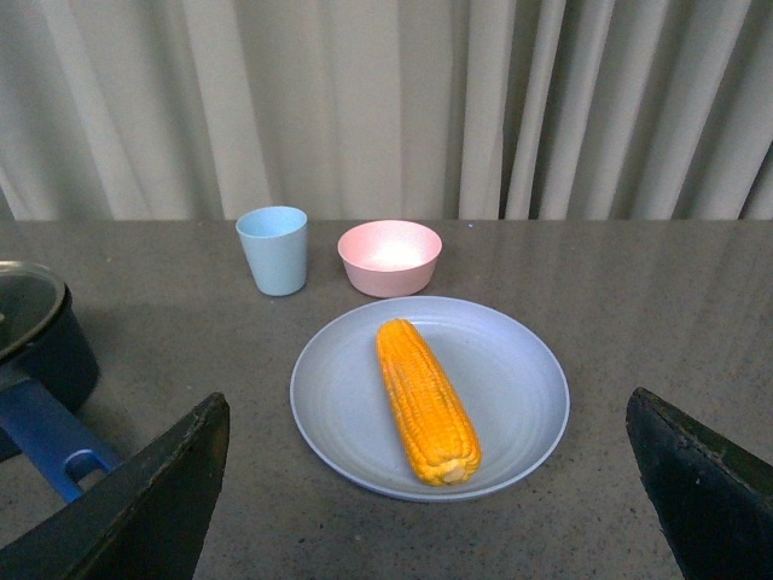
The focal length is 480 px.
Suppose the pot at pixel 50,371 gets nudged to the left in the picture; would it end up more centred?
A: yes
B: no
B
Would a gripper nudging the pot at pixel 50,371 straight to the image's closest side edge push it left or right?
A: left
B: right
A
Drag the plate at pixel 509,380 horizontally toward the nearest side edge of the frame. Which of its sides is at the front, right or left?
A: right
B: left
A
